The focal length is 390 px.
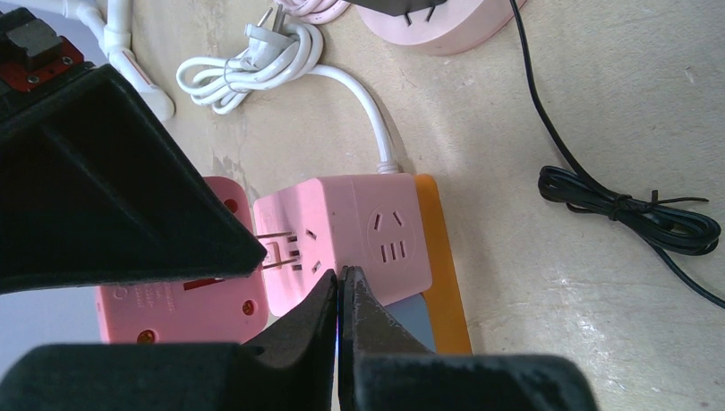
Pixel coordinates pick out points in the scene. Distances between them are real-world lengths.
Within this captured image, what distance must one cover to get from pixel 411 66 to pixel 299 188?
10.9cm

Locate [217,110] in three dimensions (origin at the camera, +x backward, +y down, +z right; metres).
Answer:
(-0.370, -0.091, -0.139)

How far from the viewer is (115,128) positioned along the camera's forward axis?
0.374 ft

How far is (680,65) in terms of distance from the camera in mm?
138

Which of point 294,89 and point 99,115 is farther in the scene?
point 294,89

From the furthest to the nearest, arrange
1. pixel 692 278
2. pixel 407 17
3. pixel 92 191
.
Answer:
pixel 407 17, pixel 692 278, pixel 92 191

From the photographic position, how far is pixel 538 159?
178 mm

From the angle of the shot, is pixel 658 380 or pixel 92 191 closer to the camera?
pixel 92 191

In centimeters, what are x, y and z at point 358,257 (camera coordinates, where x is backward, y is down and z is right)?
(-15.9, 2.1, -0.2)

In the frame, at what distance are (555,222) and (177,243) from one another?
0.517ft

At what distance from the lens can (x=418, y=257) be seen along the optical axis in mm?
183

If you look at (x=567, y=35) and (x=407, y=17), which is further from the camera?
(x=407, y=17)

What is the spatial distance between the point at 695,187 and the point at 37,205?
8.35 inches

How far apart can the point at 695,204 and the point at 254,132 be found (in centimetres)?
31.9

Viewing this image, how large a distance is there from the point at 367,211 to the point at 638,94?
11.7 centimetres

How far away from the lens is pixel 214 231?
134 millimetres

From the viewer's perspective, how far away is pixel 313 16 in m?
0.270

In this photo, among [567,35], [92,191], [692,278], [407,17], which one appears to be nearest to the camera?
[92,191]

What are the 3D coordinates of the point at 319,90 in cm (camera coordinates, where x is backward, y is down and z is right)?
(-28.4, -8.4, -3.1)

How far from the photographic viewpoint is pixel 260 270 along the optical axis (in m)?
0.153

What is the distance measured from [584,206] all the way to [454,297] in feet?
0.285

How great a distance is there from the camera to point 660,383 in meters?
0.153

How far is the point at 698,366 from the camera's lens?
14.4 centimetres
